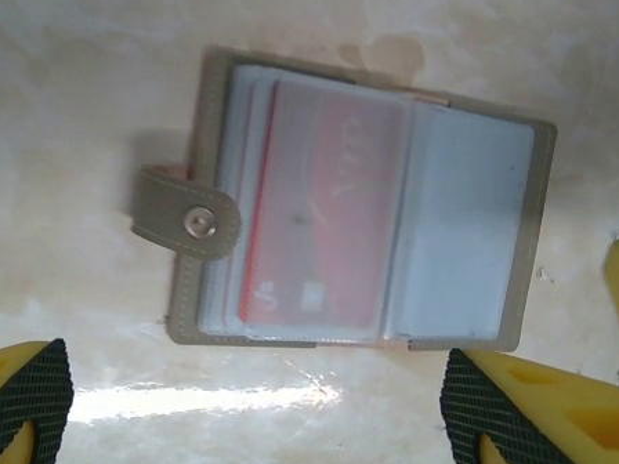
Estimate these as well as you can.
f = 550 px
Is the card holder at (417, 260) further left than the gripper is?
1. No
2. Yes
1. No
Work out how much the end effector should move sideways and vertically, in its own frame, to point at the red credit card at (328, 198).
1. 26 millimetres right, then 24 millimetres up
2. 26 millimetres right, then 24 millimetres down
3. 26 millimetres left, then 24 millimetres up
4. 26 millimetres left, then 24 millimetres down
2. 26 millimetres right, then 24 millimetres down
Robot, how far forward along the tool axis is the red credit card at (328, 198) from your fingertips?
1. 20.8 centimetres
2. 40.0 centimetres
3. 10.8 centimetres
3. 10.8 centimetres
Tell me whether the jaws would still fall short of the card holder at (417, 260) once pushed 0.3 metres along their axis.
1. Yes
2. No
2. No
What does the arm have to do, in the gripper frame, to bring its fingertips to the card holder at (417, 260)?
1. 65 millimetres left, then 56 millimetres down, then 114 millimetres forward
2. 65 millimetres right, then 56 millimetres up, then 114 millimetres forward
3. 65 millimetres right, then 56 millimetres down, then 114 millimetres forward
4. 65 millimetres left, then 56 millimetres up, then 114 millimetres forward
3. 65 millimetres right, then 56 millimetres down, then 114 millimetres forward
